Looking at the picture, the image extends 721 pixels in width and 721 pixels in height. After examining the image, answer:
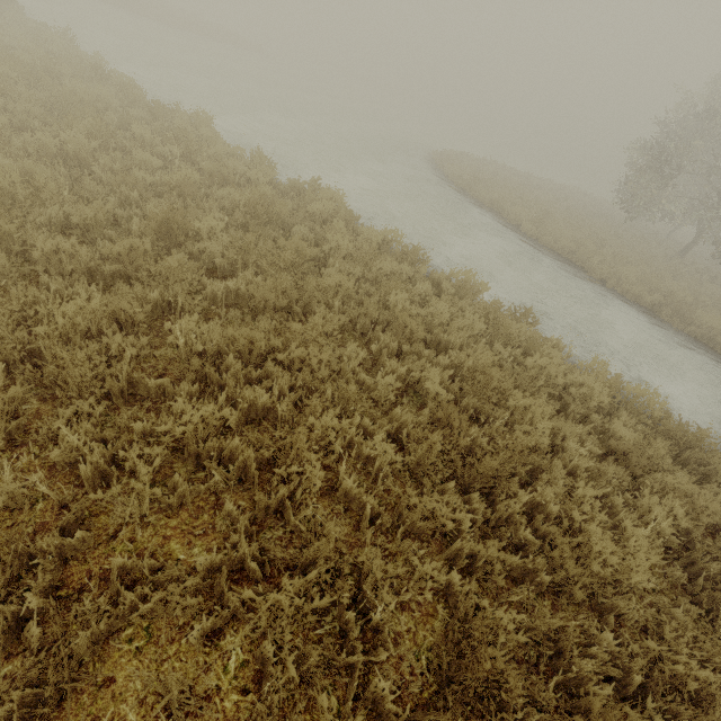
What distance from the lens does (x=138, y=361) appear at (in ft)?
12.5

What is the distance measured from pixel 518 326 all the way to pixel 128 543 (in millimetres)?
6572

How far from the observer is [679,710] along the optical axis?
2.72m

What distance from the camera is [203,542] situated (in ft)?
9.31

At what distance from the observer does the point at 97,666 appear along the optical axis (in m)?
2.17

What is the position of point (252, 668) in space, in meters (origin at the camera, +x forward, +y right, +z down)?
(2.39, -0.71, 2.04)

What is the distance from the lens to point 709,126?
17.5m

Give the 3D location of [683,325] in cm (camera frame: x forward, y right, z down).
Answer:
(1198, 1072, -118)

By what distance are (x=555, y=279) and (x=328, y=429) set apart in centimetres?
1116

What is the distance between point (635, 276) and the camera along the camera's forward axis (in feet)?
42.8

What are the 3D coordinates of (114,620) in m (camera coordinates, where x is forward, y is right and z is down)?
(2.22, -1.52, 1.60)

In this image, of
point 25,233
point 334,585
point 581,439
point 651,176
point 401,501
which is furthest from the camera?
point 651,176

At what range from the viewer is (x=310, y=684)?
232 centimetres

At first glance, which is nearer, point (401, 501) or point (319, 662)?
point (319, 662)

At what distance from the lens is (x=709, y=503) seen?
4.67m

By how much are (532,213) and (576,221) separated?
450 centimetres

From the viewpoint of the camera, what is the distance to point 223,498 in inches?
123

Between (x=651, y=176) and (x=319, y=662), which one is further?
(x=651, y=176)

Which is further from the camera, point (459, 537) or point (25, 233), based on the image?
point (25, 233)

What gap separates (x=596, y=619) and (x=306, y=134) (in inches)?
757

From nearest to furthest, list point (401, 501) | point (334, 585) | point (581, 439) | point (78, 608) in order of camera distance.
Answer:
point (78, 608)
point (334, 585)
point (401, 501)
point (581, 439)
